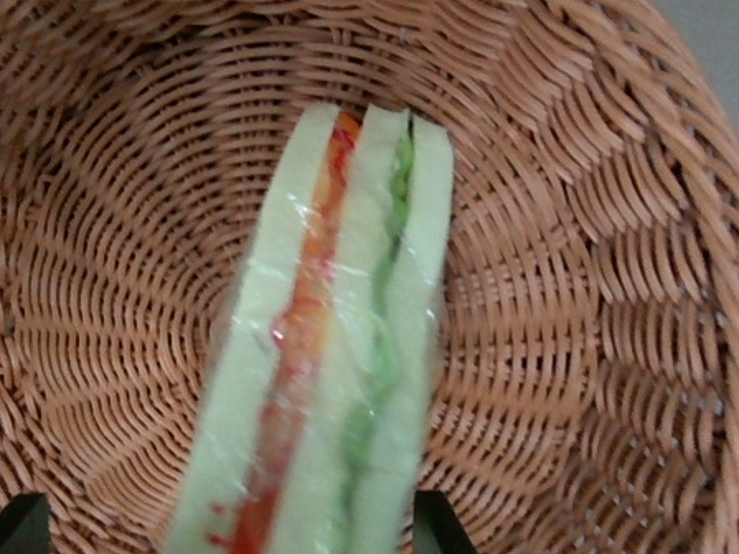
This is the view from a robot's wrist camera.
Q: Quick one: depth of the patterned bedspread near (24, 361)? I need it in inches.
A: patterned bedspread not found
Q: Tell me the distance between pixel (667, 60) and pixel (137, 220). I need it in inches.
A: about 6.8 in
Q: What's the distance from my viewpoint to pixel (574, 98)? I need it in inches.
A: about 7.0 in
